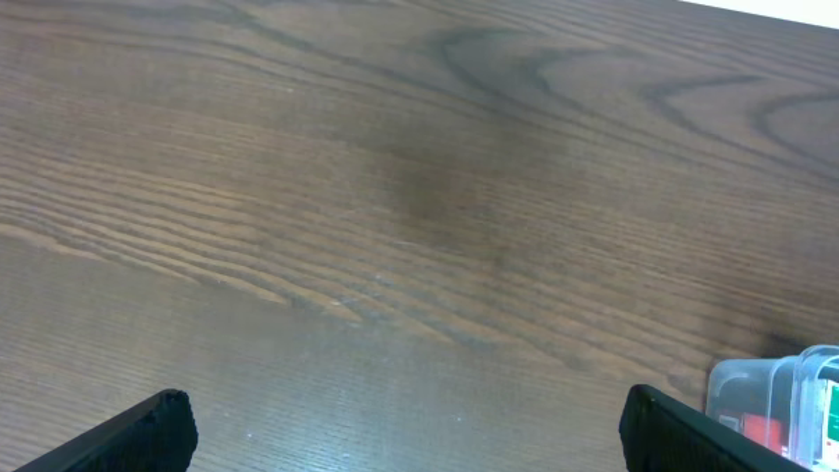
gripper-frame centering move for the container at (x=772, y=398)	right by 25.0 centimetres; down by 14.7 centimetres
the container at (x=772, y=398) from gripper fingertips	32.8 centimetres
